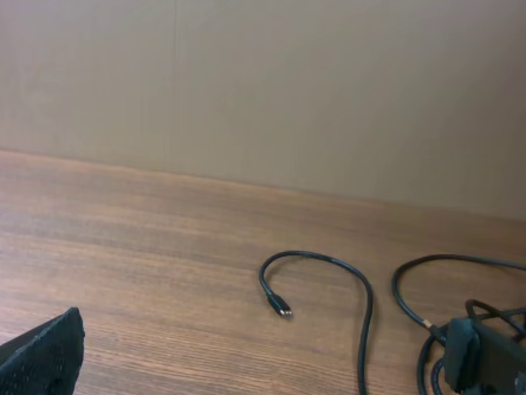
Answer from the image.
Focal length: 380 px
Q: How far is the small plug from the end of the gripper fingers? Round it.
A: 29 centimetres.
